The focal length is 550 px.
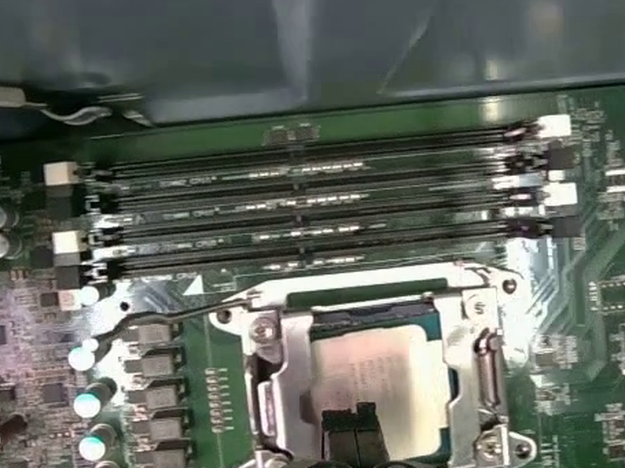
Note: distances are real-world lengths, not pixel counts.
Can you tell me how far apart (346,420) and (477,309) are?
0.057 m

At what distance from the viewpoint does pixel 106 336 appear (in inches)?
7.03

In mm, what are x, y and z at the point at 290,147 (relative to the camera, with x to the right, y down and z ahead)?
(-7, -28, 175)

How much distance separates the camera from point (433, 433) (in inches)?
6.88

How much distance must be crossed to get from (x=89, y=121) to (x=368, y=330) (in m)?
0.106

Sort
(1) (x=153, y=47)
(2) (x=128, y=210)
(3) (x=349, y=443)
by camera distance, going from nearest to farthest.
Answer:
(1) (x=153, y=47)
(3) (x=349, y=443)
(2) (x=128, y=210)

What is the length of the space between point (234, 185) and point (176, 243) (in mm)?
26

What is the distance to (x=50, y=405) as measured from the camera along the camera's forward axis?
0.179m

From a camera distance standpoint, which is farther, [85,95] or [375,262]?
[375,262]

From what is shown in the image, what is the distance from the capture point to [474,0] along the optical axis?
0.094 m

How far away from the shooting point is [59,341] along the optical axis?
17.8cm

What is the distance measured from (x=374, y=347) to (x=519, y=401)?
55 mm

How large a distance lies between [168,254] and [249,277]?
0.089ft

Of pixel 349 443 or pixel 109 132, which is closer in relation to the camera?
pixel 349 443

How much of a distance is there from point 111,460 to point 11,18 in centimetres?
14.4

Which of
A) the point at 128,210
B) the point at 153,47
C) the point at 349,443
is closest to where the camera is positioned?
the point at 153,47

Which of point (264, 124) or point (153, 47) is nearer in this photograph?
point (153, 47)

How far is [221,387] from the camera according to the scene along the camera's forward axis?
0.180 m

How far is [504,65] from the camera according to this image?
0.144 metres

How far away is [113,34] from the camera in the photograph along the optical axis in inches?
4.00

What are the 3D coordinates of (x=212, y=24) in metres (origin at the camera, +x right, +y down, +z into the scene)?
(-0.019, -0.039, 0.100)

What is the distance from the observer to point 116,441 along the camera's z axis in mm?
180

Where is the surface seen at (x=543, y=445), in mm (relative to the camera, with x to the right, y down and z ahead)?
(78, 71, 184)
